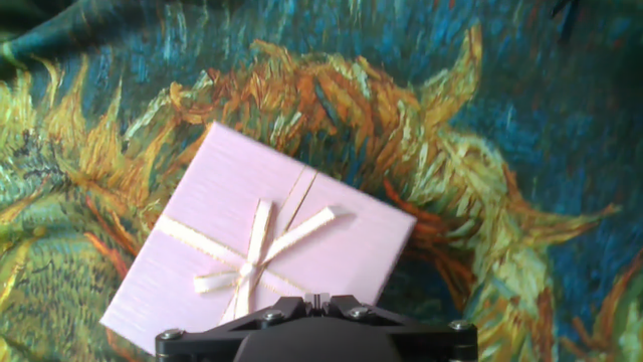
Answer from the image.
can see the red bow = no
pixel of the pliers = no pliers in view
small bow position in the image = <247, 270>
